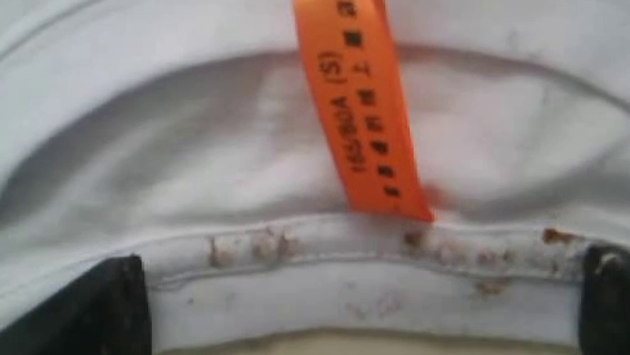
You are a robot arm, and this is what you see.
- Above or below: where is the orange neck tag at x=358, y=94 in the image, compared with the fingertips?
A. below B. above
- B. above
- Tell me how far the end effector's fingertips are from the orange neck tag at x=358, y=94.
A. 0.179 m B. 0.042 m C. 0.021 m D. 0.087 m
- B. 0.042 m
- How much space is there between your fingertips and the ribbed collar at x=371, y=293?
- 0.005 m
